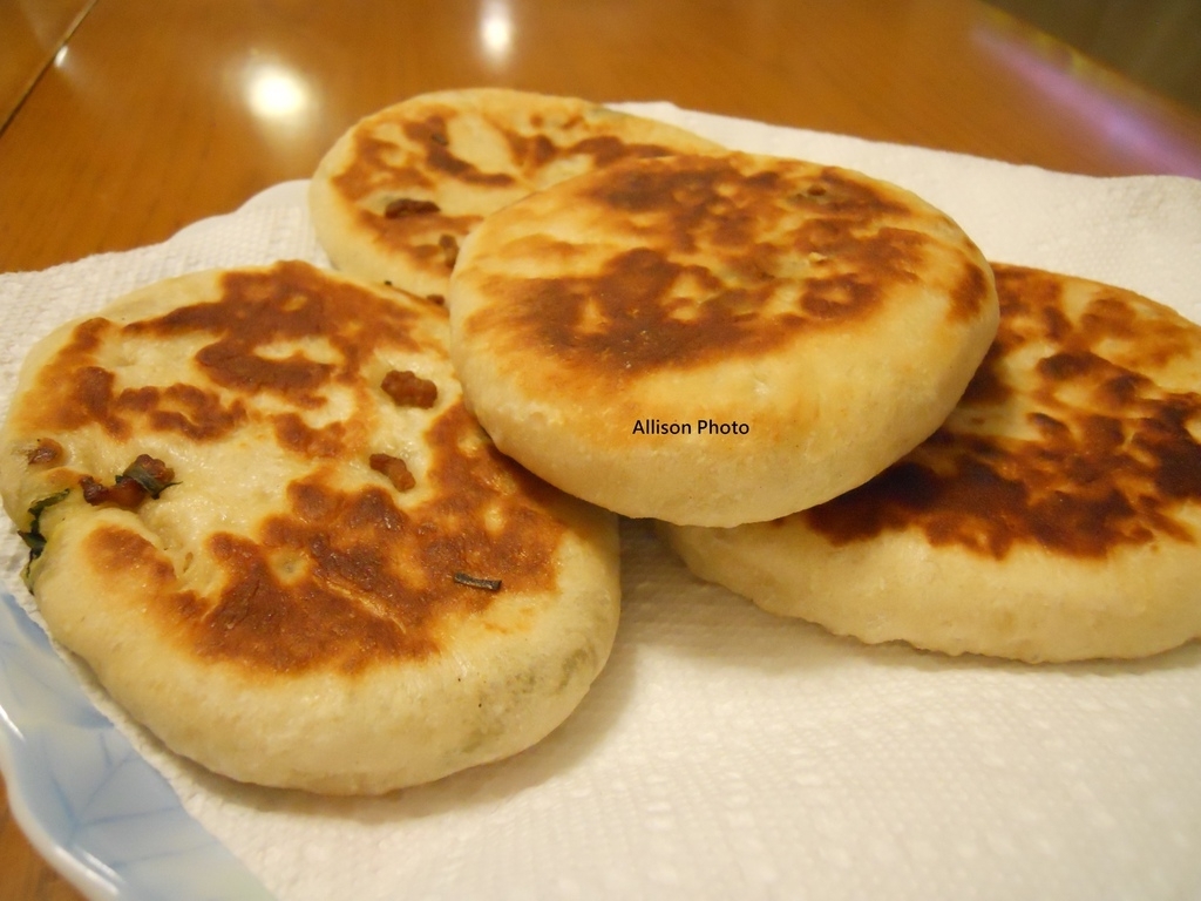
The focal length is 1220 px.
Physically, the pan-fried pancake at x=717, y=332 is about 9.3cm in length.
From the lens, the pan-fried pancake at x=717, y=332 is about 20.6cm away.
